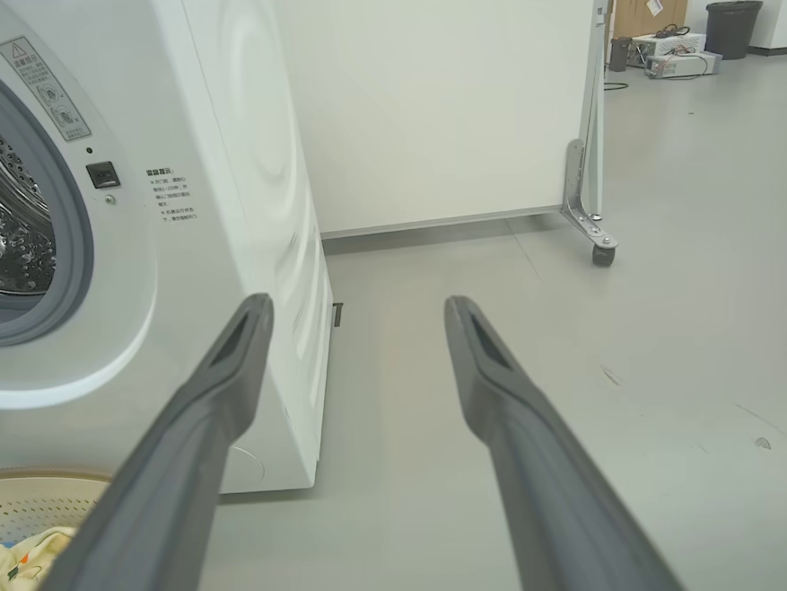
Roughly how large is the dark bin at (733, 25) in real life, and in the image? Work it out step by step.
Real size ~ 29.3 cm
Opposite edges: (733, 59), (734, 1)
Size in pixels = sqrt((734 - 733)**2 + (59 - 1)**2) = 58 px
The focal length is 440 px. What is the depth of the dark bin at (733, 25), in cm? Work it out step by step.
Distance from the camera = focal length * real size / size in pixels = 440 * 29.3 / 58 = 222.3 cm
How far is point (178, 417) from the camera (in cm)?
7.6
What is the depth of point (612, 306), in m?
0.847
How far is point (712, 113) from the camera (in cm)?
172.7
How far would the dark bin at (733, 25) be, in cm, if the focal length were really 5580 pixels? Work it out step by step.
Distance from the camera = focal length * real size / size in pixels = 5580 * 29.3 / 58 = 2818.9 cm
